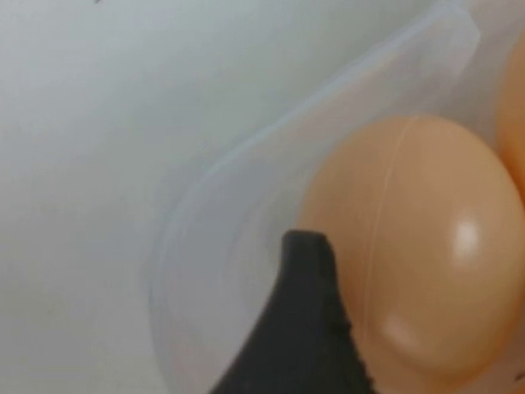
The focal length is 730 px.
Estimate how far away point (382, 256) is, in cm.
13.0
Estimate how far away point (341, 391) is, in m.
0.07
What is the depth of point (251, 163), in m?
0.19
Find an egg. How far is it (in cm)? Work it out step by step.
Pixel: (419, 252)
Endpoints: (366, 127), (486, 366)
Apparent size = √((486 − 366)² + (366 − 127)²) = 267 px
Actual size ≈ 4.8 cm
Depth = focal length × actual size ÷ apparent size = 730 × 4.8 ÷ 267 = 13.1 cm
